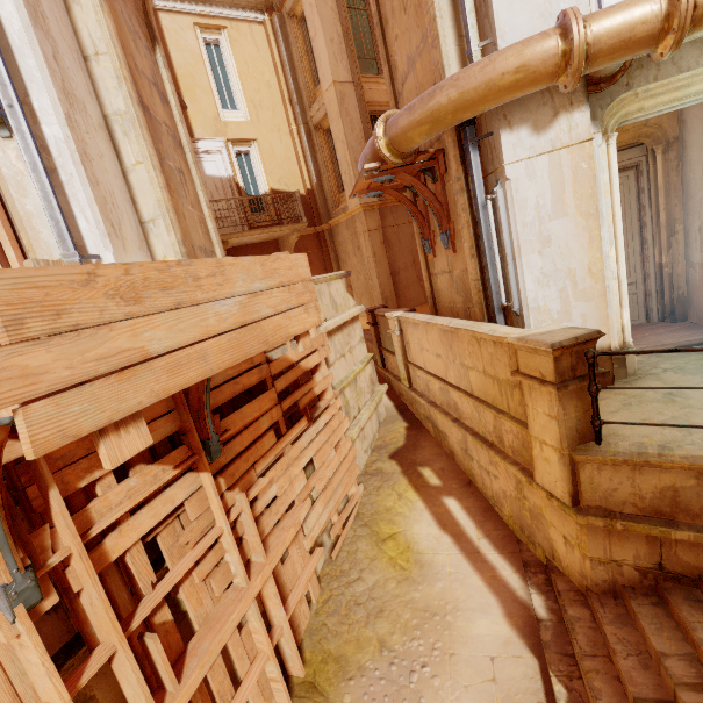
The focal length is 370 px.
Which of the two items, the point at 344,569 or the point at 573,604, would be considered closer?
the point at 573,604

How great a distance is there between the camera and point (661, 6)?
3611 mm

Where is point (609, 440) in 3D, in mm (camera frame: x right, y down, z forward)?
(2664, 927, 3794)

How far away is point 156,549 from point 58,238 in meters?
2.96

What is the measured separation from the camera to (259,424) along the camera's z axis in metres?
4.52

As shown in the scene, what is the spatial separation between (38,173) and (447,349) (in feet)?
18.2

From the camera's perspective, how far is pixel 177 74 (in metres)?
13.2

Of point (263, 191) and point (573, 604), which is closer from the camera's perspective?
point (573, 604)

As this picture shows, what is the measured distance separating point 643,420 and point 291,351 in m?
4.41

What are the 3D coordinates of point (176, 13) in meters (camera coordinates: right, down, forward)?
(-6.06, -11.68, 13.12)

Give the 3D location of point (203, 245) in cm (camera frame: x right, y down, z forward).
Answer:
(-262, -187, 667)

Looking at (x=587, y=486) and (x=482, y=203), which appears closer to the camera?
(x=587, y=486)

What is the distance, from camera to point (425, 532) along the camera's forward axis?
602cm

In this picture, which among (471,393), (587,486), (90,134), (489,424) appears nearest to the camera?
(587,486)

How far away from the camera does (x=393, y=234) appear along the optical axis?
14.2 meters

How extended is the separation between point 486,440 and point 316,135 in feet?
45.7

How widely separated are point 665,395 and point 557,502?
192 cm

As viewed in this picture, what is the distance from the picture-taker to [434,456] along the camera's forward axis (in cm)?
775

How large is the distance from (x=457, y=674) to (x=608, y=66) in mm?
6868

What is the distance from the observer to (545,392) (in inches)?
151

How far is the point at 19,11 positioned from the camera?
346cm

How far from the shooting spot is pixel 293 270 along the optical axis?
2955 mm

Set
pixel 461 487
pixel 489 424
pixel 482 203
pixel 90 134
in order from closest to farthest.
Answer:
pixel 90 134, pixel 482 203, pixel 489 424, pixel 461 487
